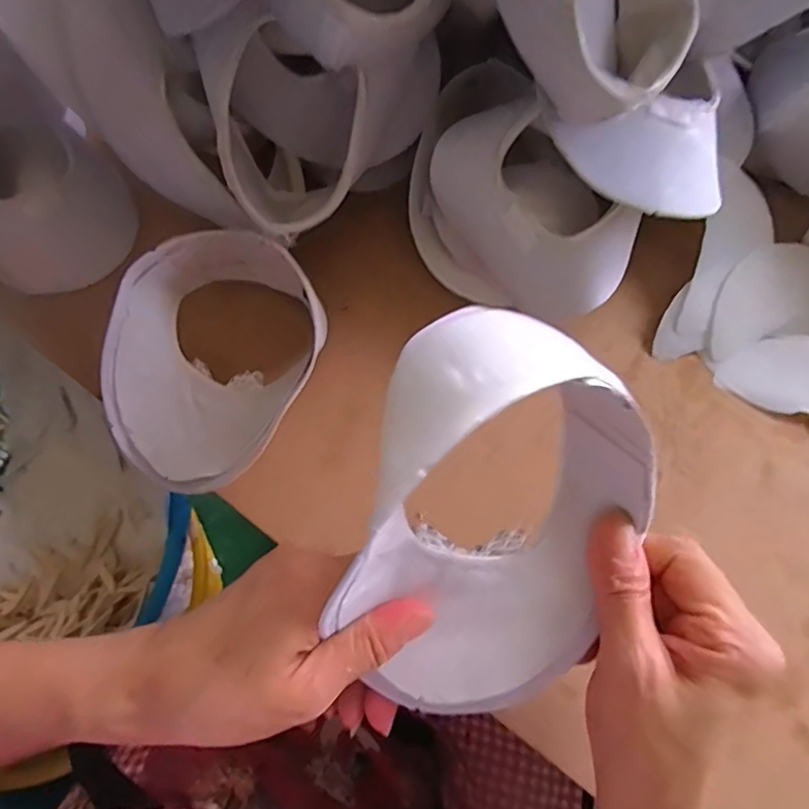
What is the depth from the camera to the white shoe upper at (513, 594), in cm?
20.3
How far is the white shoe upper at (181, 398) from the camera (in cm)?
34.6
